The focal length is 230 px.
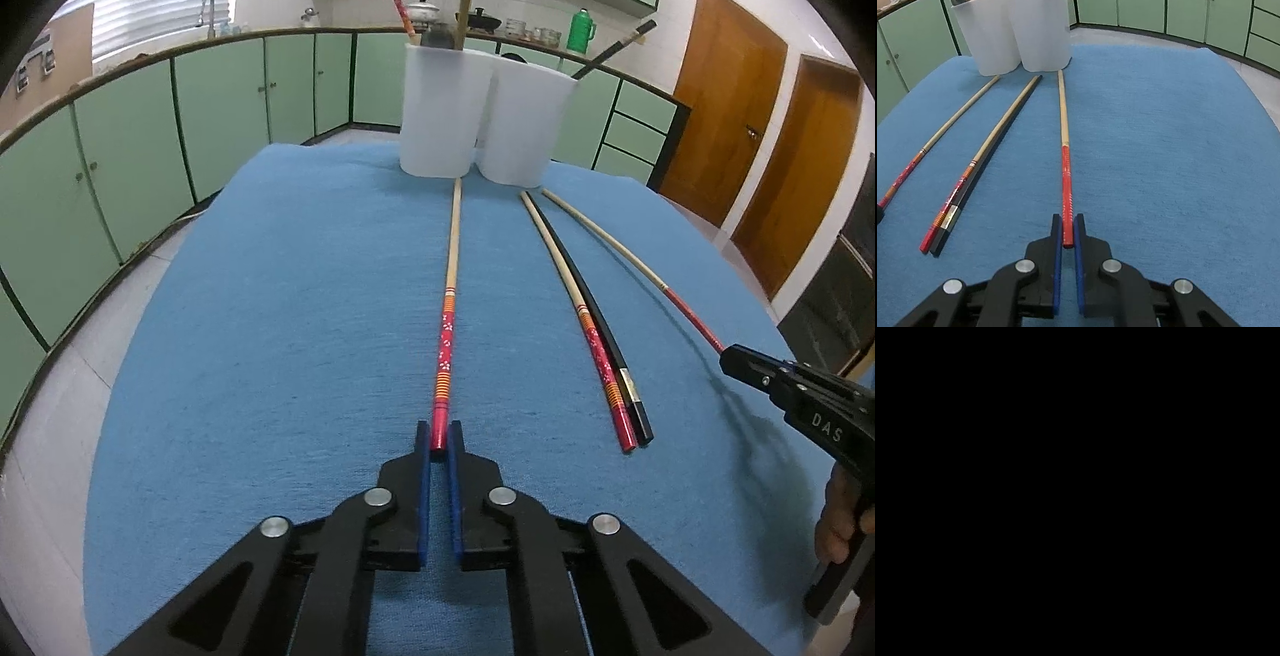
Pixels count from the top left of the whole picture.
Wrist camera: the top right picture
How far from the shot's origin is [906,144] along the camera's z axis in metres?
0.23

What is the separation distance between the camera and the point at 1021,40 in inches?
10.33

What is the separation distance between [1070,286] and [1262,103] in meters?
1.54

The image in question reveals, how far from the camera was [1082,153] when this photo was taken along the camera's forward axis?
0.19 metres

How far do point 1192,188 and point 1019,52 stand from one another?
269 millimetres

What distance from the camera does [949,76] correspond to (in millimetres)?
349

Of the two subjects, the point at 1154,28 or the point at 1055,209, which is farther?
the point at 1154,28

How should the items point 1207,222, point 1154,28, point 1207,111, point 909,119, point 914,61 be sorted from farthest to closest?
point 1154,28, point 914,61, point 909,119, point 1207,111, point 1207,222

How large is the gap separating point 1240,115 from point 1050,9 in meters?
0.25

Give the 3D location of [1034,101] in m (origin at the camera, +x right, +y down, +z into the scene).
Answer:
(-0.048, -0.068, 0.247)

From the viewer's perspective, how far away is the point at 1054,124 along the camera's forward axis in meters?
0.22

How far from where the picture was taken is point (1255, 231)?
0.12 m

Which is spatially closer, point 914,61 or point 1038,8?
point 1038,8

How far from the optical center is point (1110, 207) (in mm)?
152

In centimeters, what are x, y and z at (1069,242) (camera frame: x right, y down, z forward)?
(-0.5, 4.2, 11.7)

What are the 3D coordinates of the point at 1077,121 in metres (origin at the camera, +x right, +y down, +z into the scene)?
(-0.001, -0.040, 0.216)

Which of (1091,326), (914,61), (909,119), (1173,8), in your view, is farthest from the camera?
(1173,8)

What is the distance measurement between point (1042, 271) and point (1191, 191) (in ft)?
0.41

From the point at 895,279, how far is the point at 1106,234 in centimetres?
16.4

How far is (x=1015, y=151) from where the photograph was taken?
197 mm

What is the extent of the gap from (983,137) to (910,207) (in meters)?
0.10

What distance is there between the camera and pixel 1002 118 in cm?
22.8
